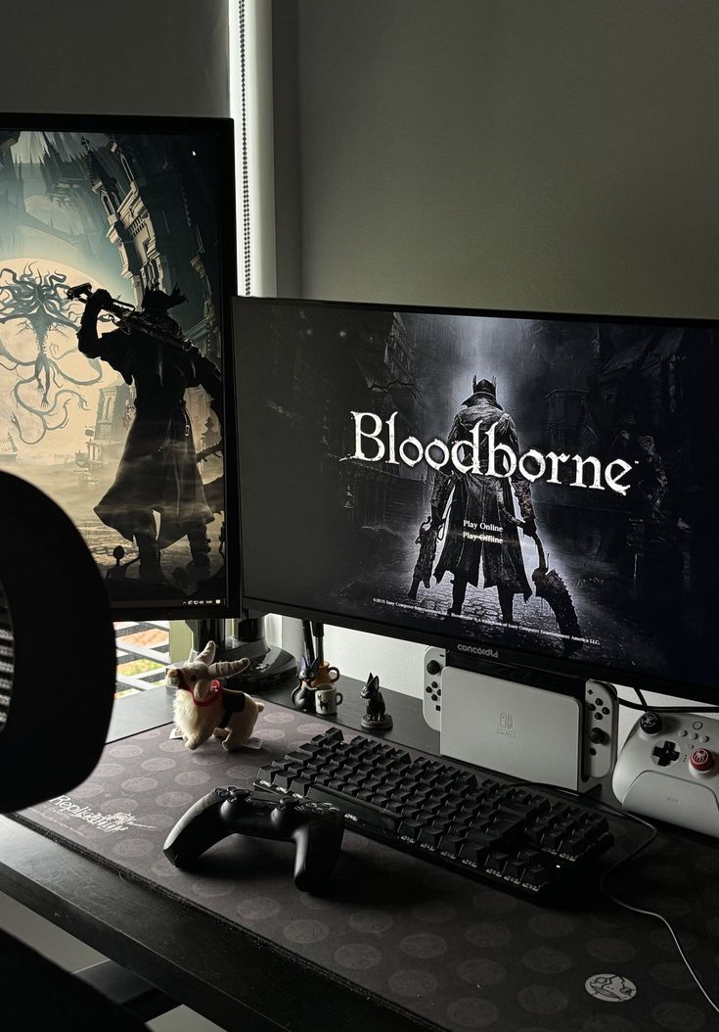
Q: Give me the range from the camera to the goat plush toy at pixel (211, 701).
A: The goat plush toy at pixel (211, 701) sits about 168 centimetres away.
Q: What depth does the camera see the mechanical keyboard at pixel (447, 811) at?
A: It's 149 centimetres away.
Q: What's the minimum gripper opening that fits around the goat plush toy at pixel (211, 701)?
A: 11 centimetres, roughly.
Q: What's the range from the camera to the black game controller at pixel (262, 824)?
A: The black game controller at pixel (262, 824) sits about 146 centimetres away.
